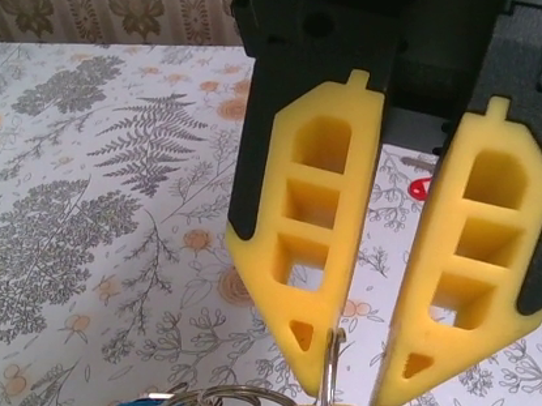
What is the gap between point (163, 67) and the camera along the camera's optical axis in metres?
0.572

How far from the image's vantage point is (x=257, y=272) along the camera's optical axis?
0.102 meters

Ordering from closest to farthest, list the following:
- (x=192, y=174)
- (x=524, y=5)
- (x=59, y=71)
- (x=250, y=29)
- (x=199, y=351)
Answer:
(x=524, y=5)
(x=250, y=29)
(x=199, y=351)
(x=192, y=174)
(x=59, y=71)

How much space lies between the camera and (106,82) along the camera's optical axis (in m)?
0.553

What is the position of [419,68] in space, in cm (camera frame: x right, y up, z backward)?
(3.4, 3.1, -11.8)

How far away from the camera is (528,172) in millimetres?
91

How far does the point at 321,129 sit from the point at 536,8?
0.045 metres

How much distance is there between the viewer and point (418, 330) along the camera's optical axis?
0.312ft

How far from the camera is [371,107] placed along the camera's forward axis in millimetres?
99

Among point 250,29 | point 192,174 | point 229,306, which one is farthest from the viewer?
point 192,174

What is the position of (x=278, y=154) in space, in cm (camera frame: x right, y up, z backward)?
(0.2, 0.9, -10.2)

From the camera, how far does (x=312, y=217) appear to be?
0.113m

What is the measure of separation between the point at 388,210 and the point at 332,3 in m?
0.276

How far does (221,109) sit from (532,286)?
0.429 metres

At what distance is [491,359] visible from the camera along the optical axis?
267 millimetres

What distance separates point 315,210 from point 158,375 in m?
0.207

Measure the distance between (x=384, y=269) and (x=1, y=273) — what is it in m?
0.255

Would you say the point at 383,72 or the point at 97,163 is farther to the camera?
the point at 97,163

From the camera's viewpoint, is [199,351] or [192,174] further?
[192,174]

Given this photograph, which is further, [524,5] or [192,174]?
[192,174]

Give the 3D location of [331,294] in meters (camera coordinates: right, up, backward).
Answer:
(0.012, -0.018, -0.099)

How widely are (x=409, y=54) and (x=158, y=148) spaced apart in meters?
0.362

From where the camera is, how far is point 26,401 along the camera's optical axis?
10.82 inches
